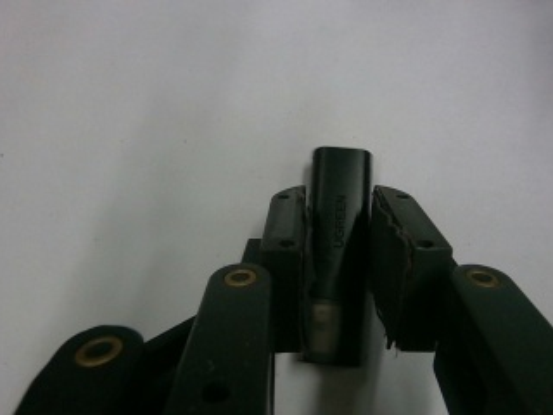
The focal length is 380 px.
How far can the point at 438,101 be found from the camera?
4.98 inches

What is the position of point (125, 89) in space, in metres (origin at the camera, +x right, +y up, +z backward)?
(-0.055, 0.043, -0.140)

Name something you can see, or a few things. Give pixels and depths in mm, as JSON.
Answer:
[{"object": "black adapter", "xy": [337, 225], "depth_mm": 92}]

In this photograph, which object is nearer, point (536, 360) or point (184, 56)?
point (536, 360)

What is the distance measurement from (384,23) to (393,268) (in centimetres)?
10.9

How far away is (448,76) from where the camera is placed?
0.130 meters

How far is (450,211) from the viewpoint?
0.110 m

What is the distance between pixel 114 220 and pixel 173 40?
0.075 metres

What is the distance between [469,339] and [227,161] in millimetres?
89

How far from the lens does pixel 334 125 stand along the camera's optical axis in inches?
4.96

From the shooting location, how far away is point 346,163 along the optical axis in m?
0.097

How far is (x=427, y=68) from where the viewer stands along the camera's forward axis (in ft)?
0.435

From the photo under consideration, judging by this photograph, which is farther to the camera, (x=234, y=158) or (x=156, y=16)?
(x=156, y=16)

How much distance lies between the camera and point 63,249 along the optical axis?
4.61 inches

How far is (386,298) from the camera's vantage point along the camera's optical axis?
8.0 cm

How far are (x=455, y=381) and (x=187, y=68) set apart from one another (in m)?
0.130

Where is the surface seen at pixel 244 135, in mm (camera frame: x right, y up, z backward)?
(-10, 24, -128)

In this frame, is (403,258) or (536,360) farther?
(403,258)
